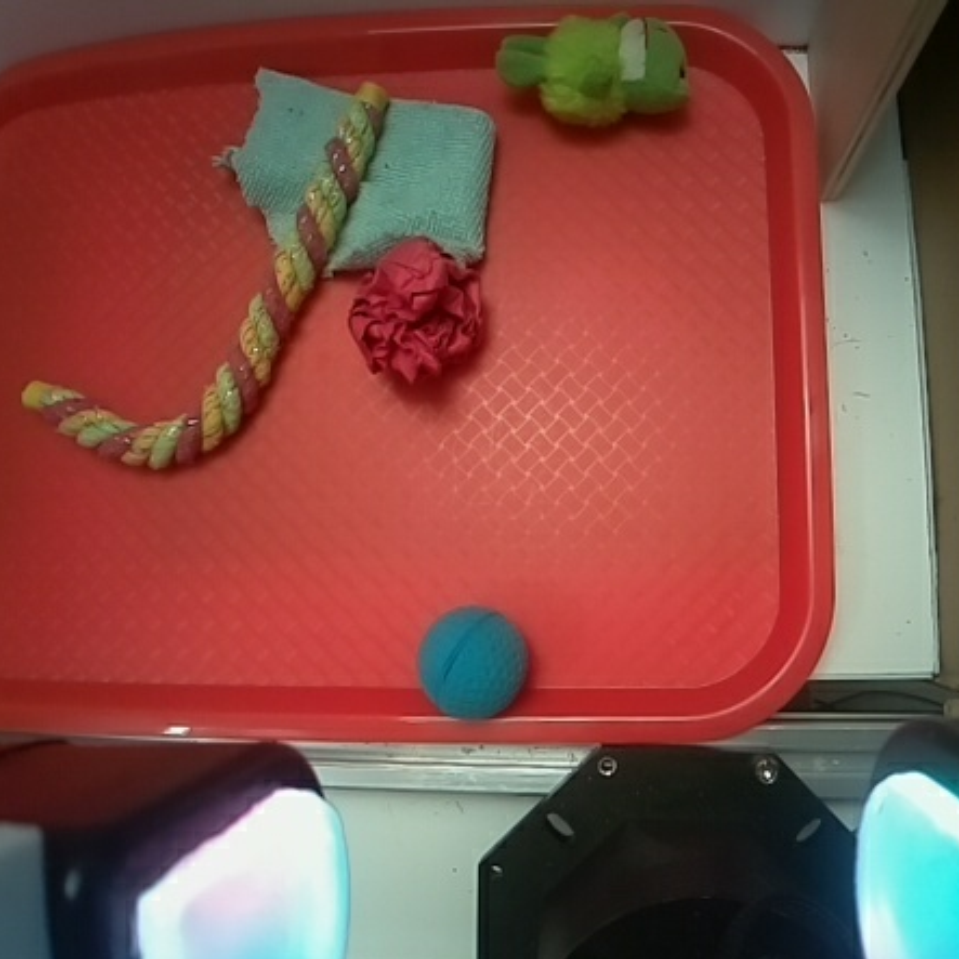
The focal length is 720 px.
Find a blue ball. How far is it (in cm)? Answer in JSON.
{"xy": [473, 661], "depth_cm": 26.3}
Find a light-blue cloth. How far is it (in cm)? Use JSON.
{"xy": [427, 174], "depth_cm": 30.0}
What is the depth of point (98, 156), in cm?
31.8
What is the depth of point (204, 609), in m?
0.300
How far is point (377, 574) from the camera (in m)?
0.298
